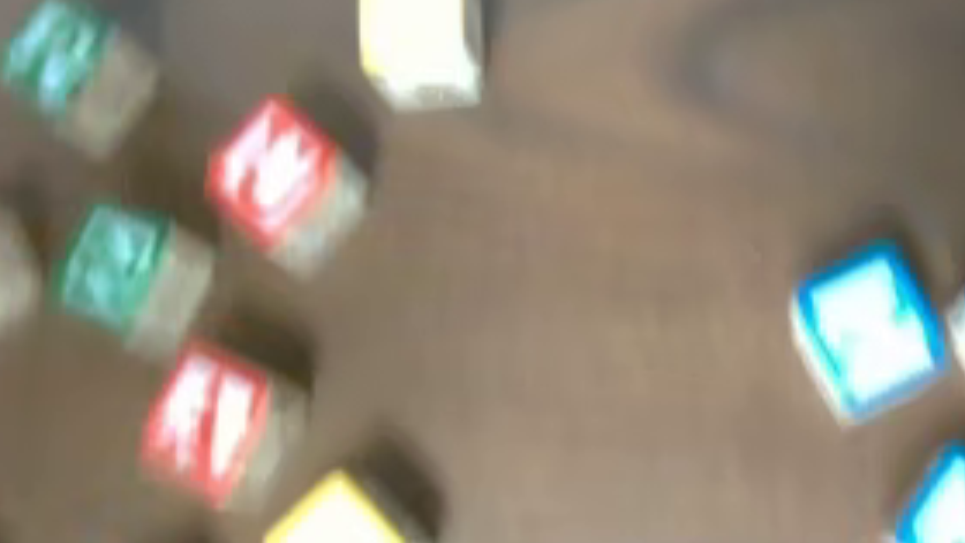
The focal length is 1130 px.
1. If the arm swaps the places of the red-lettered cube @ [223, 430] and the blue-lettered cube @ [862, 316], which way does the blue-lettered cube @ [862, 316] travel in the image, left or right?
Left
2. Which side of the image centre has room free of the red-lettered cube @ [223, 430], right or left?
Right
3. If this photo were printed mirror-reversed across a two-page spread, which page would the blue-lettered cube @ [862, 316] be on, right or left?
Left
